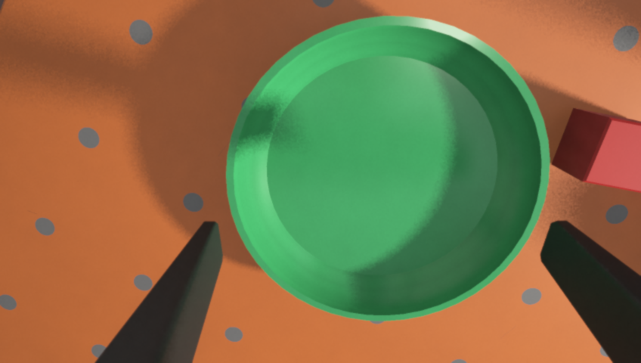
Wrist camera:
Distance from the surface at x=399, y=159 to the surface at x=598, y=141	72 millimetres
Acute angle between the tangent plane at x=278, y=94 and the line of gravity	38 deg
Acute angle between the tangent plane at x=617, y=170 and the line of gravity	90 deg
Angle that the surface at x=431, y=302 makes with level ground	71 deg
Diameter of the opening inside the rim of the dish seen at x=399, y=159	119 millimetres
